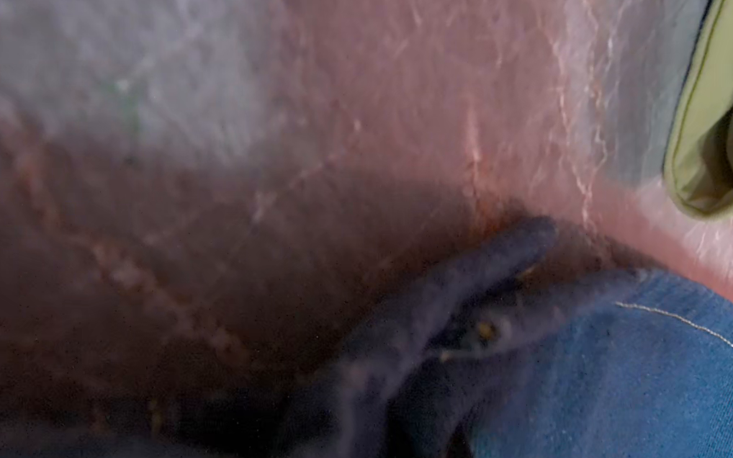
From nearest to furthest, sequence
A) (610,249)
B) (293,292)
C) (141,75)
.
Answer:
(141,75)
(293,292)
(610,249)

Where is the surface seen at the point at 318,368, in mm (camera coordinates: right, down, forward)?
(-7, 21, 86)

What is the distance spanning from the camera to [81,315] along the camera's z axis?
0.204ft

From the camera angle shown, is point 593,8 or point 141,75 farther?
point 593,8

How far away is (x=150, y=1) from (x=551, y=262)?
0.094 m

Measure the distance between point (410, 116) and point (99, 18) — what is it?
0.134 ft

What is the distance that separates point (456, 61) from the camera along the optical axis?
7.3 centimetres

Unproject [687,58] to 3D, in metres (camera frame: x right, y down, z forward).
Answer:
(0.081, -0.040, 0.109)

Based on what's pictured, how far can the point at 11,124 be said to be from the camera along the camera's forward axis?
0.166 feet

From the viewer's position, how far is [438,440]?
0.087 metres

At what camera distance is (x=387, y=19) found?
0.065 metres

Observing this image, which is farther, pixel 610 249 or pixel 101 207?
pixel 610 249

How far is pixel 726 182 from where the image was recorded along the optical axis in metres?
0.116

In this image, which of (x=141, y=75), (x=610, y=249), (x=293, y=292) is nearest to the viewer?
(x=141, y=75)

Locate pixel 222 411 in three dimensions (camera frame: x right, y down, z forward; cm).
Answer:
(-2.0, 2.4, 7.7)

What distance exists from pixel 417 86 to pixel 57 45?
1.72 inches

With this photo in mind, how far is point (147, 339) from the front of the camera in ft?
0.223

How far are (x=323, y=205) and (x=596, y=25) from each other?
0.063m

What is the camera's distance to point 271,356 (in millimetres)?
79

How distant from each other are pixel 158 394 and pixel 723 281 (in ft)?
0.693

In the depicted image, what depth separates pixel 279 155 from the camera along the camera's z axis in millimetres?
66

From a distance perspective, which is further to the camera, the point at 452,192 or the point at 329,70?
the point at 452,192
